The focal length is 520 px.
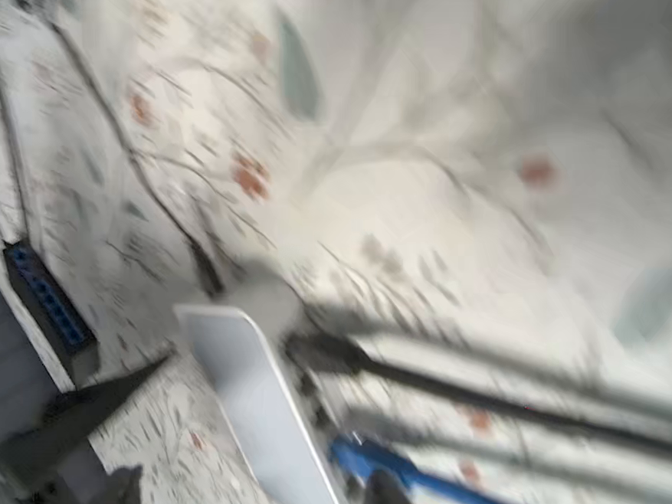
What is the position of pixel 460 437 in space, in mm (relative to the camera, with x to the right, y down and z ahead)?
(37, 55, 180)

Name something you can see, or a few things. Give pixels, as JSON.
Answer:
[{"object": "blue plug", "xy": [362, 459]}]

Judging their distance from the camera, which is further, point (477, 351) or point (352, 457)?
point (352, 457)

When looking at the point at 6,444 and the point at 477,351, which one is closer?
the point at 477,351

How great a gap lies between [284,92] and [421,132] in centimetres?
4.9

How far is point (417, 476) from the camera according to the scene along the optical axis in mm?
189

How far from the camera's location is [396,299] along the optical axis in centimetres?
17.0

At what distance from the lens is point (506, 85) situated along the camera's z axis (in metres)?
0.116

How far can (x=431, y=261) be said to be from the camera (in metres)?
0.154

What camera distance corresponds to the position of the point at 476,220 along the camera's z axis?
0.452 ft

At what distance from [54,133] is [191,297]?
149 mm

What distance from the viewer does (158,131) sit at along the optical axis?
223 millimetres

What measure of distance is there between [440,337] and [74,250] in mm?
335

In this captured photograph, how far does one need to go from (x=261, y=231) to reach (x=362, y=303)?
0.049 meters

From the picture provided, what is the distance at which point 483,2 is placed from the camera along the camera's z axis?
11.0 cm

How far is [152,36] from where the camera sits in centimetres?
19.3

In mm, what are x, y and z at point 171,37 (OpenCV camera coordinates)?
(-64, -77, 185)

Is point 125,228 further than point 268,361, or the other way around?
point 125,228
